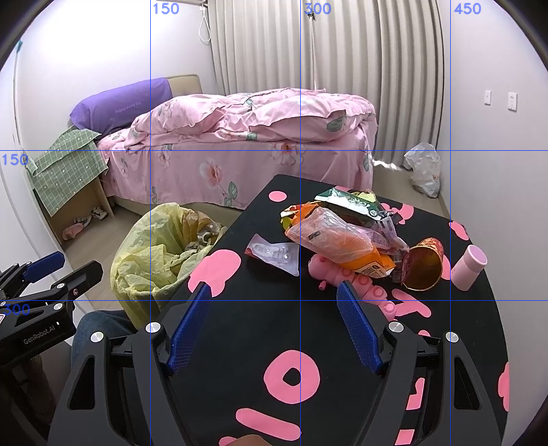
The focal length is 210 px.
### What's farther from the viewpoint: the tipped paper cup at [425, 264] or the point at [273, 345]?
The tipped paper cup at [425, 264], I'd say.

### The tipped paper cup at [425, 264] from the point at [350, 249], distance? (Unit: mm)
About 194 millimeters, straight-line.

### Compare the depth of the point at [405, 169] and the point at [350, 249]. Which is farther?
My answer is the point at [405, 169].

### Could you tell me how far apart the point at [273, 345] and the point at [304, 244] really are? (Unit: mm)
That's roughly 119 millimeters.

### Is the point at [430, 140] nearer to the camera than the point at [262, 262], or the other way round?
That's the point at [262, 262].

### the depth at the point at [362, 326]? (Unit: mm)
79 millimeters or so.

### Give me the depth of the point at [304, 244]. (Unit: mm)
Estimated at 241 millimeters.

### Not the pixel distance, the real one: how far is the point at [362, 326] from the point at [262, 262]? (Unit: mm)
Around 228 millimeters, point to point.

